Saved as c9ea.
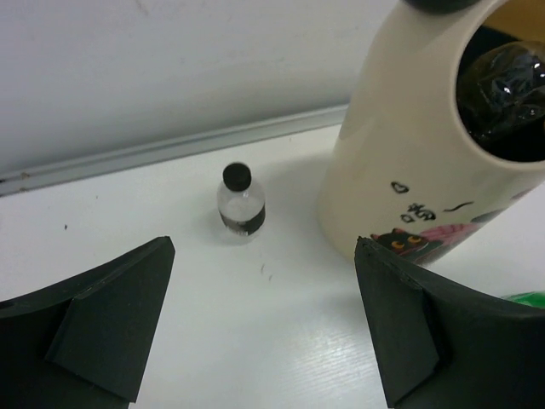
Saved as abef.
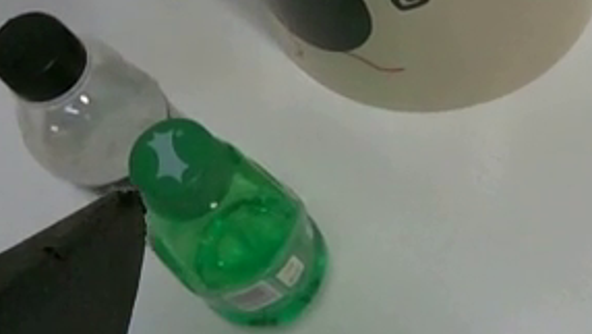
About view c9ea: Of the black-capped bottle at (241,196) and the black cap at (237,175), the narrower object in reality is the black cap.
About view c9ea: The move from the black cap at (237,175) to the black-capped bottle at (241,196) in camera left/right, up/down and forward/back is 0.3 centimeters right, 2.3 centimeters down and 1.8 centimeters forward.
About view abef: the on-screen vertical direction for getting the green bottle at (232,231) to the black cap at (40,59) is up
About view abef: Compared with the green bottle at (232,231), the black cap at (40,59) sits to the left in the photo.
